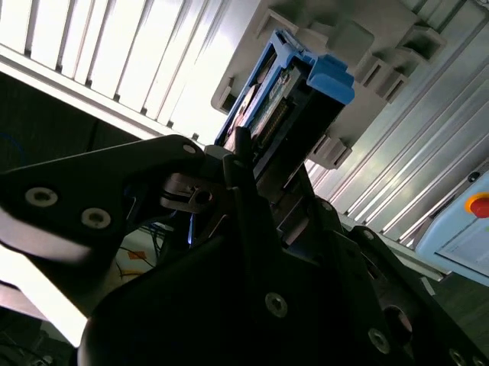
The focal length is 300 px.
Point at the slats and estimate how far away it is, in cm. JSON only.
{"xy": [115, 46], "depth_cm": 38.1}
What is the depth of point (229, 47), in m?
0.38
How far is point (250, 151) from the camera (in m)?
0.13
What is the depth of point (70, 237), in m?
0.07
